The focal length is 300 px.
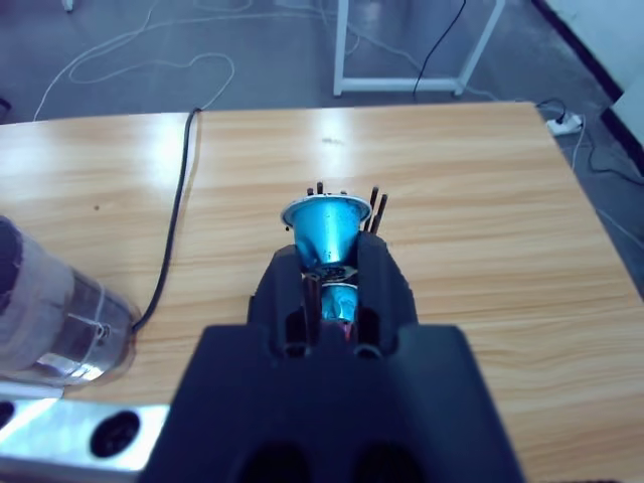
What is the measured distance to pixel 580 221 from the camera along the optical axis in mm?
416

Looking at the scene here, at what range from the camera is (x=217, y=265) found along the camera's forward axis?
0.369 m

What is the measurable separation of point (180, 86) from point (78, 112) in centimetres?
54.2

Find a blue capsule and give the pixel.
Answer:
(325, 228)

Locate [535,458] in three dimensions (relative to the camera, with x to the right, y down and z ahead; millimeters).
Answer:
(203, 200, 289)

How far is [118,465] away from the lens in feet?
0.886

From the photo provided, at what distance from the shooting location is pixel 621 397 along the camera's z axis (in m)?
0.315

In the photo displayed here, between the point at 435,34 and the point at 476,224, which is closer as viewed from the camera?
the point at 476,224

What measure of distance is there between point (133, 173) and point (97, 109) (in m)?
1.633

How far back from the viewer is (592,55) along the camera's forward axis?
1812 millimetres

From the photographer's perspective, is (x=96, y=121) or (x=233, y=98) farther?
(x=233, y=98)

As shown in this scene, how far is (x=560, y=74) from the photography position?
1.839 meters

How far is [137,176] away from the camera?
425mm

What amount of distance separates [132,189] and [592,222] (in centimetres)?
64.7

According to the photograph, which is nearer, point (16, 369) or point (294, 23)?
point (16, 369)

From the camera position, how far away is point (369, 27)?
2.072m

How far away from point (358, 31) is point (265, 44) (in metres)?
0.656

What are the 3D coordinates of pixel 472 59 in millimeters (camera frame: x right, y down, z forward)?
(770, -1060, 1605)
